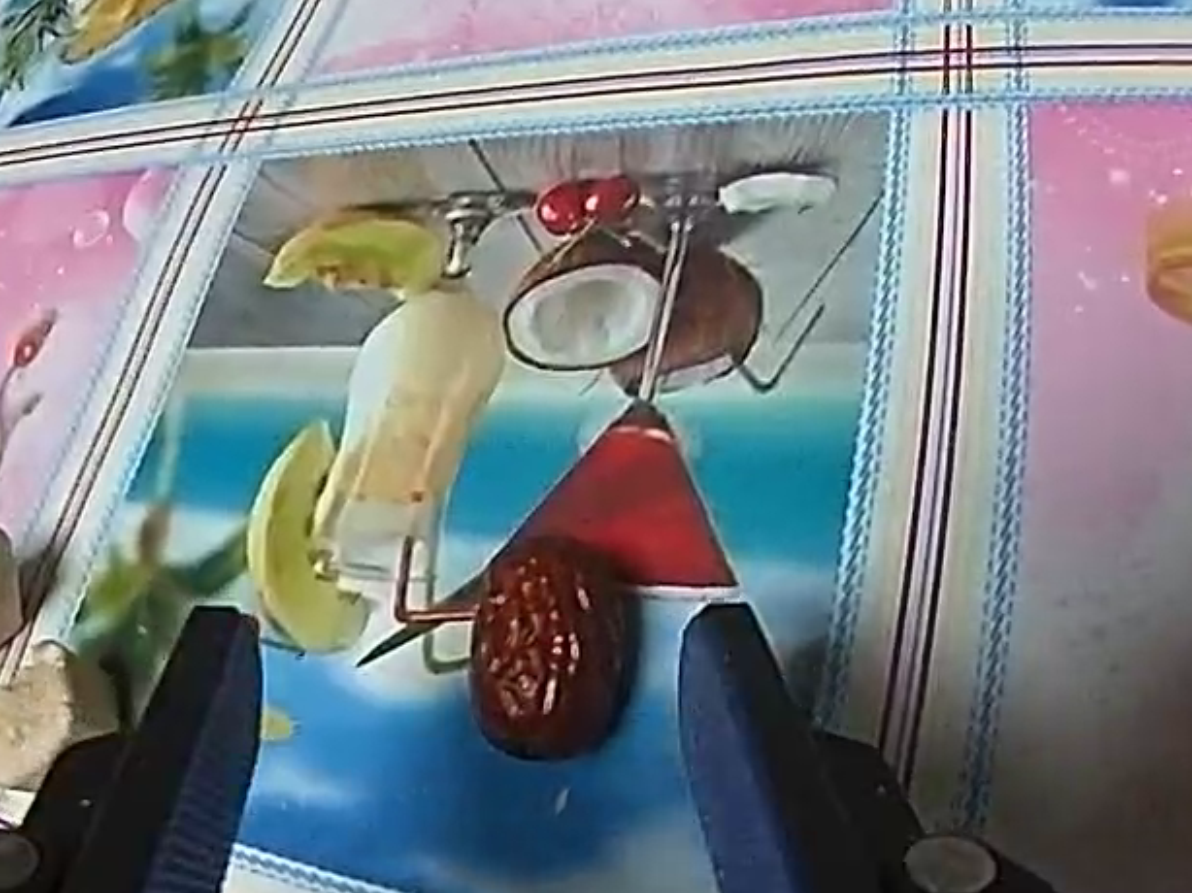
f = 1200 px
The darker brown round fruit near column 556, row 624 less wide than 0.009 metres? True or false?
False.
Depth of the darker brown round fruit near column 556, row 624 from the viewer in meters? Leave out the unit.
0.139
